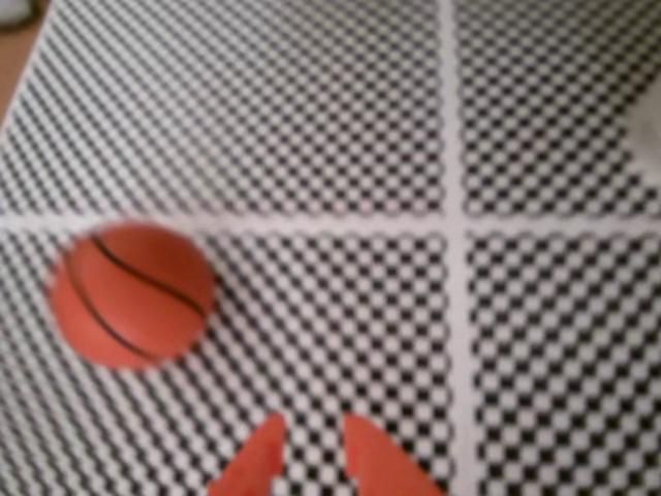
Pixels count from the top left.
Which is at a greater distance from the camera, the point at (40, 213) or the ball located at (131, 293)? That's the point at (40, 213).
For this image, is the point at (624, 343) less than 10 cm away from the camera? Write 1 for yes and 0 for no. 0
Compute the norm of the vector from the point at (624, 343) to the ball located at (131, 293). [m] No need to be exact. It's about 0.20 m.
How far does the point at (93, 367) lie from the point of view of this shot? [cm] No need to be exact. The camera is 18 cm from the point at (93, 367).
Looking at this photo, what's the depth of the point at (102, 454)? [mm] The depth is 166 mm.
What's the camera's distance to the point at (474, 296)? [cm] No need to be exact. The depth is 17 cm.
